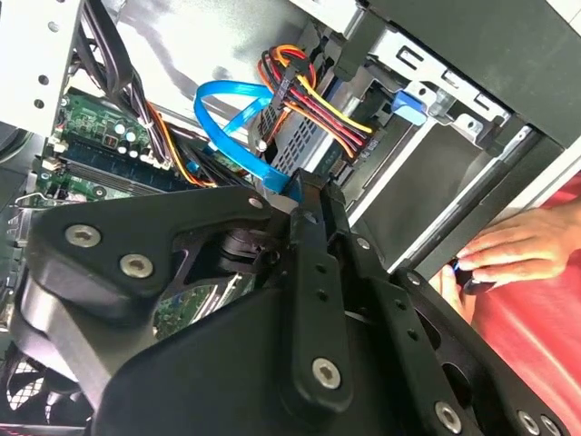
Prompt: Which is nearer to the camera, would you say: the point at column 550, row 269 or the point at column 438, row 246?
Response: the point at column 438, row 246

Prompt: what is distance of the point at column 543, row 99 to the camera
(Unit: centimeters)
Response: approximately 16.2 cm

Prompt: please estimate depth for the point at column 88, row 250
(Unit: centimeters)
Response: approximately 7.0 cm

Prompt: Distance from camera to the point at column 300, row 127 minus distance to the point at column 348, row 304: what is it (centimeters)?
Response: approximately 11.3 cm

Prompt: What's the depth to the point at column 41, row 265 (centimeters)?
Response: approximately 6.7 cm

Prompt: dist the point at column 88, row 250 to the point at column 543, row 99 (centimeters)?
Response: approximately 19.0 cm

